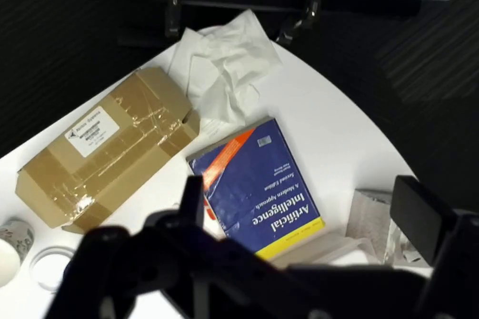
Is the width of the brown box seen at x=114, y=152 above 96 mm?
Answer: Yes.
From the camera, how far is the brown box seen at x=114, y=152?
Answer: It's 22.5 in away.
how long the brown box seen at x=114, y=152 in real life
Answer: I'd put the brown box seen at x=114, y=152 at 12.5 in.
